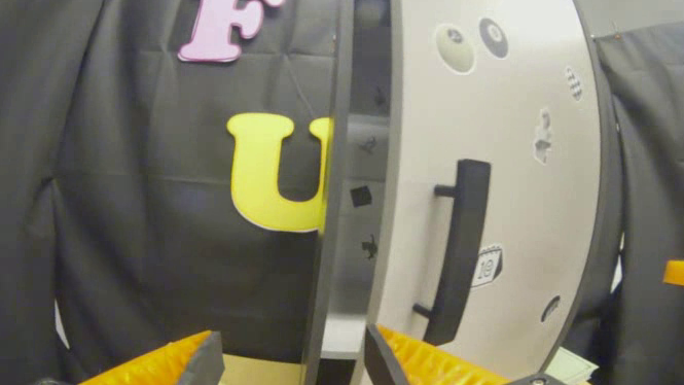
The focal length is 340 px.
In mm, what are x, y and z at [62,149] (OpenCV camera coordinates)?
(-789, -125, 676)

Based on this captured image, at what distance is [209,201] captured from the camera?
0.76 metres

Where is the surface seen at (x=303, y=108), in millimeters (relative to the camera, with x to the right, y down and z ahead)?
(-94, -241, 803)

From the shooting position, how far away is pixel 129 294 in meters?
0.74

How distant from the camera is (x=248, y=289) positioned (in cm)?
77.5

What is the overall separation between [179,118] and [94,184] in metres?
0.32

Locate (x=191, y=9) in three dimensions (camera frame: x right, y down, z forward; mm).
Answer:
(-434, -623, 765)

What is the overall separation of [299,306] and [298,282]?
7.6 centimetres

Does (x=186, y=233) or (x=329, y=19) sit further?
(x=329, y=19)

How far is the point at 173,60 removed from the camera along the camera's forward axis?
755 mm

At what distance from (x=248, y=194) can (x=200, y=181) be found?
0.13m

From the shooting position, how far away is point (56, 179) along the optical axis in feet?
2.19

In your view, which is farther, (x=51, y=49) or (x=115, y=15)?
(x=115, y=15)

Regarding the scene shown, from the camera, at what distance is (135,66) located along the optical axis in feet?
2.40

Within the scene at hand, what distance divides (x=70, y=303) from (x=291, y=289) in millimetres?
692

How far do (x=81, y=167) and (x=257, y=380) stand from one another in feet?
2.68

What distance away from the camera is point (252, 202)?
2.505 ft

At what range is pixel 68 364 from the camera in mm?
644

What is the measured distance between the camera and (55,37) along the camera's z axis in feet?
1.81

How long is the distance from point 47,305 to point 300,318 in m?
0.73
